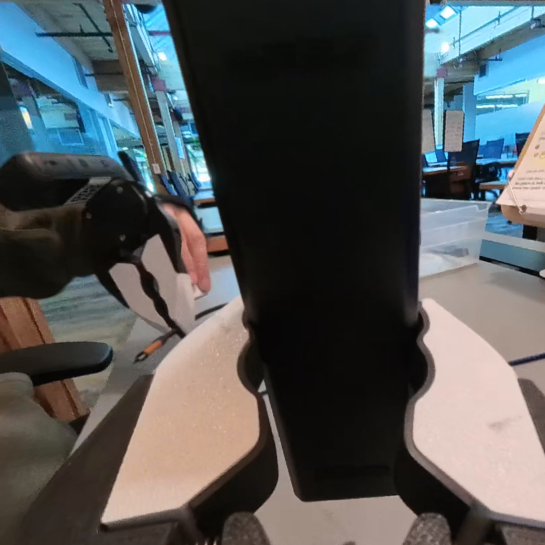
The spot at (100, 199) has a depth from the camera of 0.376 metres.
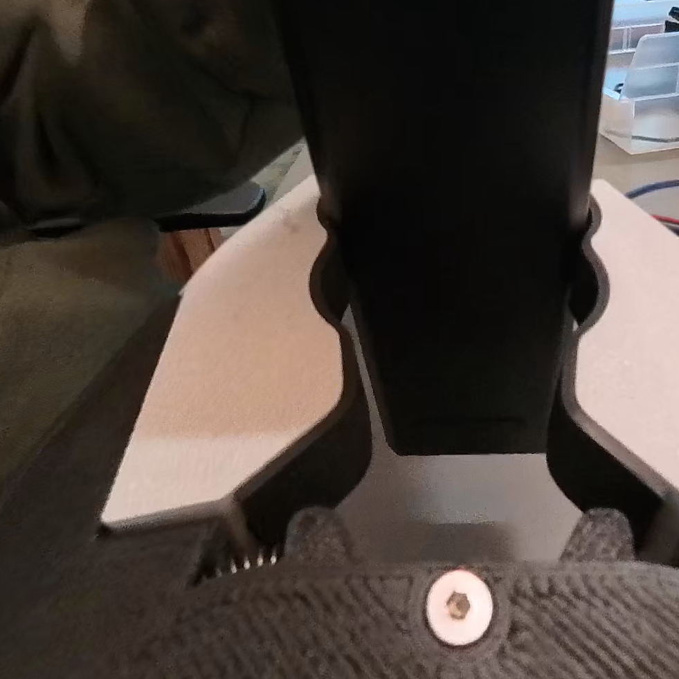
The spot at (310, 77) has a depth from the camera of 0.083 metres.
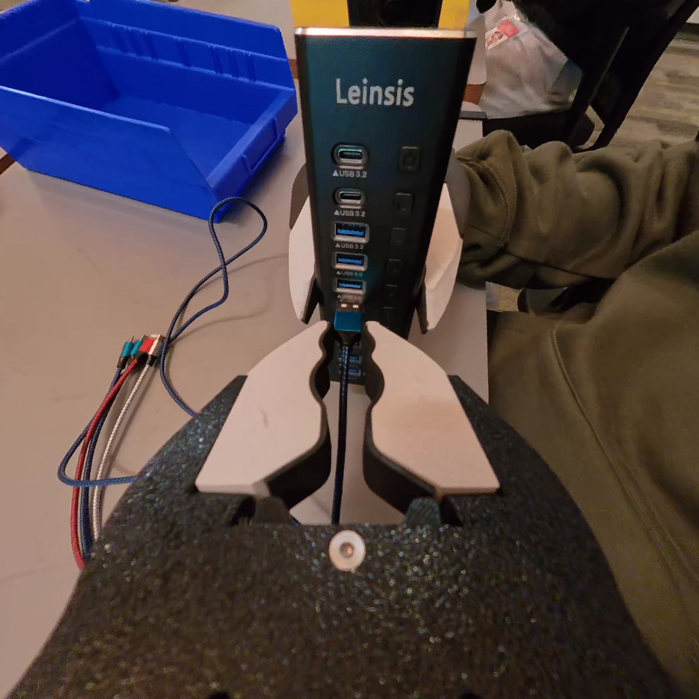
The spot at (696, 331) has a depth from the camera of 0.197 metres.
